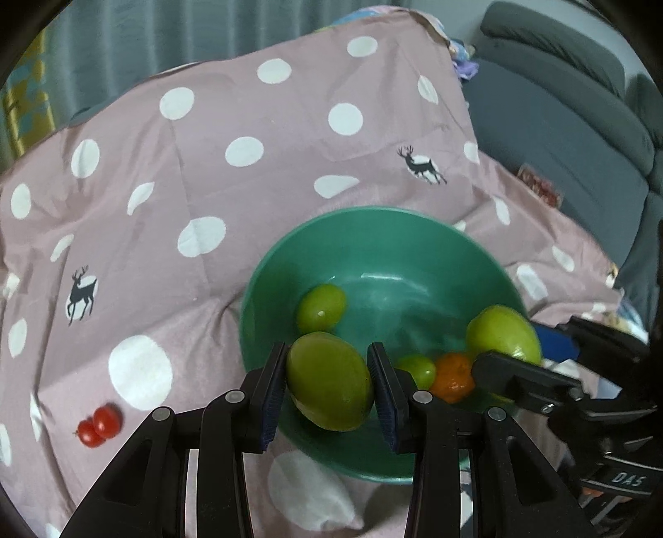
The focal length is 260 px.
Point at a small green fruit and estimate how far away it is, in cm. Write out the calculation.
Pixel: (321, 308)
Endpoints: (297, 310), (346, 305)
Apparent size = sqrt((346 - 297)^2 + (310 - 305)^2) = 49 px
True size: about 4.2 cm
Distance = focal length * true size / apparent size = 260 * 4.2 / 49 = 22.3 cm
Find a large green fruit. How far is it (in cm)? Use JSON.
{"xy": [331, 372], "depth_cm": 9.1}
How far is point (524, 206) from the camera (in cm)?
42.5
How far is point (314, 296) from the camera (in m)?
0.210
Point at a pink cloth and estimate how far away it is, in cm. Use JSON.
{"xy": [248, 103], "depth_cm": 37.4}
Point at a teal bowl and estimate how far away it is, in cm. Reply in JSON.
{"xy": [373, 213], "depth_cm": 21.3}
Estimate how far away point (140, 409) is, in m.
0.164
